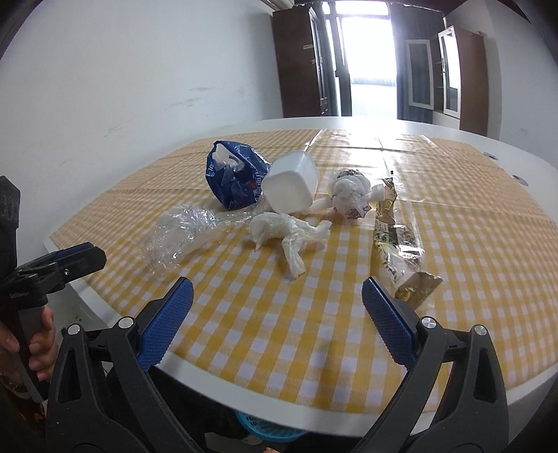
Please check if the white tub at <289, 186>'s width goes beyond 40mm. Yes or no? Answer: Yes
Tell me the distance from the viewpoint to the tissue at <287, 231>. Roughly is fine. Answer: Approx. 21cm
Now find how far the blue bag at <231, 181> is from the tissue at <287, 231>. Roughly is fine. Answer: Approx. 14cm
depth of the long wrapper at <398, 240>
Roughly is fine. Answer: Approx. 20cm
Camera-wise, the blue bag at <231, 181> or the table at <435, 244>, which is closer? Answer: The table
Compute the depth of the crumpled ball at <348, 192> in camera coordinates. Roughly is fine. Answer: Approx. 23cm
